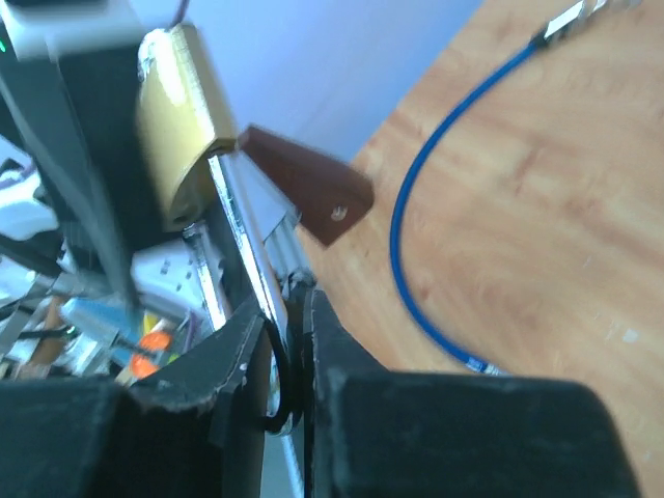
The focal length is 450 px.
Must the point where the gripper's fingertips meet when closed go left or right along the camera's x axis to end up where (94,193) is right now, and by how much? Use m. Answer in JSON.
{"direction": "left", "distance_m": 0.076}

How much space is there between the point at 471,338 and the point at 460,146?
0.261 meters

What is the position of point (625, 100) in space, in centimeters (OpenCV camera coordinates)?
(26.8, -13.6, 42.3)

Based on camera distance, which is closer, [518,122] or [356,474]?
[356,474]

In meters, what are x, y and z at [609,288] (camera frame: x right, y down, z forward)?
(0.210, 0.030, 0.351)

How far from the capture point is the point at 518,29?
597mm

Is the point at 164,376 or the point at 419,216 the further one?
the point at 419,216

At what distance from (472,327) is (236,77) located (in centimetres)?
52.4

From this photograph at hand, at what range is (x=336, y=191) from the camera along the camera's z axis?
0.626 metres

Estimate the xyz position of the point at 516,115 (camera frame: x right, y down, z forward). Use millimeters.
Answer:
(209, -152, 521)

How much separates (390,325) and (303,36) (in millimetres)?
475

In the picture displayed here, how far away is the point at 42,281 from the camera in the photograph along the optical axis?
74.7 cm

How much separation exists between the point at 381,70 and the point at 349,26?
90mm

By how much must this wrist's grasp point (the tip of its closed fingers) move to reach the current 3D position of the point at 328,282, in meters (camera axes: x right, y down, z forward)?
(0.011, 0.031, 0.486)

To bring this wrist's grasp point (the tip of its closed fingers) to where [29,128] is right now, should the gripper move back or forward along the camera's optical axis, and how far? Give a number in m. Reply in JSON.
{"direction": "forward", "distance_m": 0.019}

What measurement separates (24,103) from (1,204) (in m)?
0.324

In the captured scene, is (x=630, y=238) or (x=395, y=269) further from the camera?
(x=395, y=269)

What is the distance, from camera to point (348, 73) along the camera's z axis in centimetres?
74.2

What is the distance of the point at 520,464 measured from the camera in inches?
1.23

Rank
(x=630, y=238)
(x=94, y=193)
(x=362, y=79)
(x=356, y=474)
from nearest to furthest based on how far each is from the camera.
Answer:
(x=356, y=474)
(x=94, y=193)
(x=630, y=238)
(x=362, y=79)

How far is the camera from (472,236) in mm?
479

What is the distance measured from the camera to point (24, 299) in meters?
0.753

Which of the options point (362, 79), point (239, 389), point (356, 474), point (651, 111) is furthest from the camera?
point (362, 79)

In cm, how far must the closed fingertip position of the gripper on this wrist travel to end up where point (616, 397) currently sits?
27.7

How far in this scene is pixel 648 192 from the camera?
365 mm

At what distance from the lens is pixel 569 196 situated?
416mm

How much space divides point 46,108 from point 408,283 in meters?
0.410
